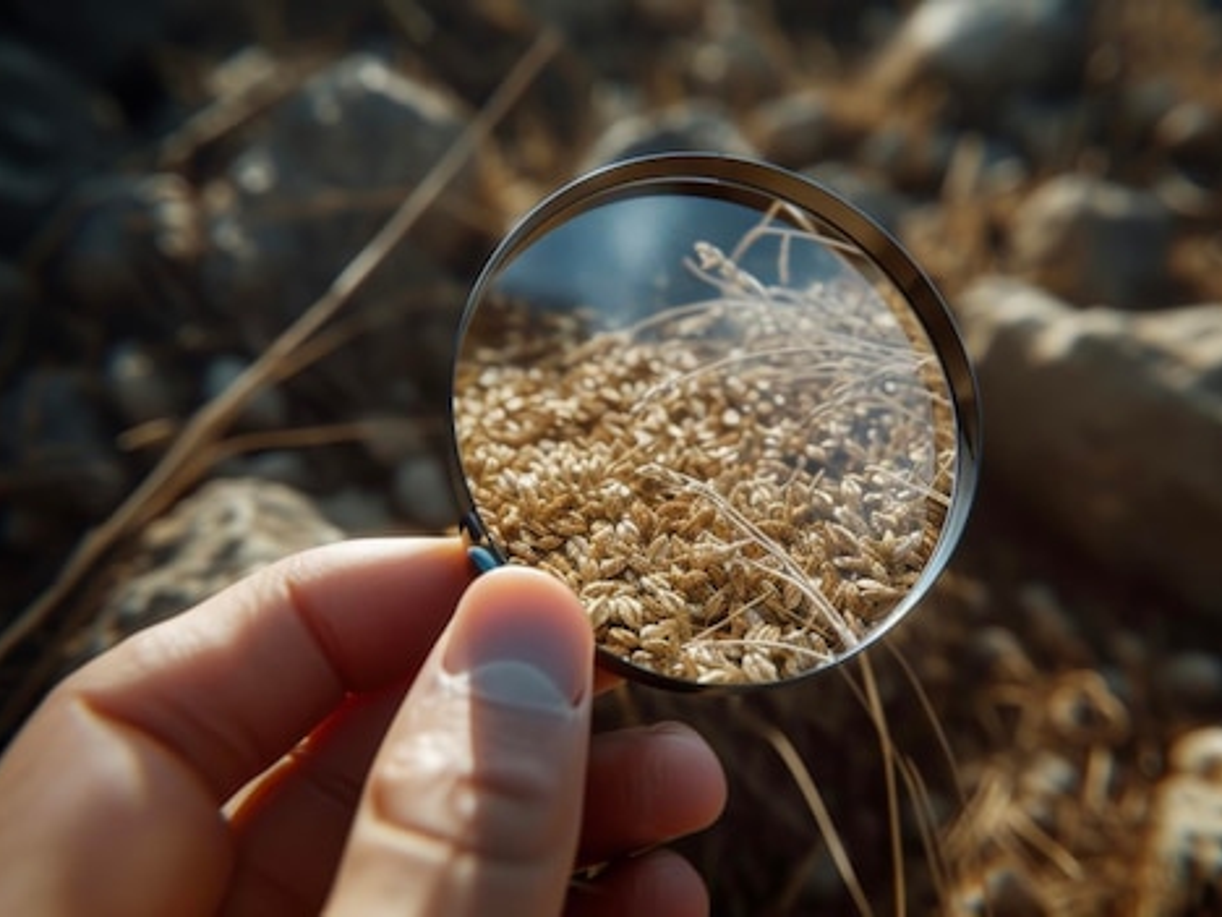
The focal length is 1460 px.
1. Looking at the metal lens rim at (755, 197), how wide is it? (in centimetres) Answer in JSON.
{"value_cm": 7.0}
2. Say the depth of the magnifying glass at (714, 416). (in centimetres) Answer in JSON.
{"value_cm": 19.9}
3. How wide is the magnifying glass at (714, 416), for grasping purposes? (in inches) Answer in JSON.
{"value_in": 2.9}
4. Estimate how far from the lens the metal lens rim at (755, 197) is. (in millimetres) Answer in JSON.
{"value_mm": 207}
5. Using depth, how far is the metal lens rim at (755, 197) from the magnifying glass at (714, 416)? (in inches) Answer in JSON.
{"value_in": 1.3}
